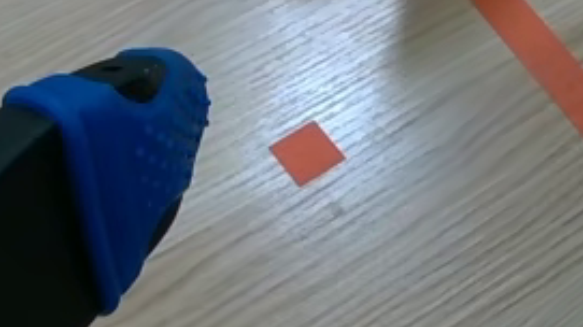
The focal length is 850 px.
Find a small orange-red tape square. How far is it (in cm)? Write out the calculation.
Location: (308, 153)
Edges: (285, 167), (330, 137)
Size in pixels = sqrt((330 - 285)^2 + (167 - 137)^2) = 54 px
True size: about 1.9 cm
Distance = focal length * true size / size in pixels = 850 * 1.9 / 54 = 29.9 cm
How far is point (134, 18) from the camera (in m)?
0.330
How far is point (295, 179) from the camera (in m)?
0.300
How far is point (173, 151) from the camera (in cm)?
11.0
